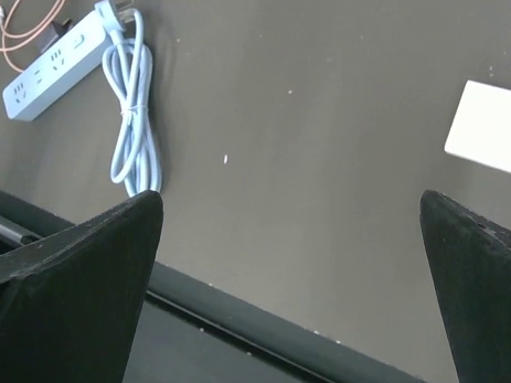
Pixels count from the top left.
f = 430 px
Operator: Does the white power strip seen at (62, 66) measure less than 4cm in width? Reply YES or NO.
Robot: NO
Operator: Is it left or right that the white power strip needs to move in order to be horizontally centred in the image?
Robot: right
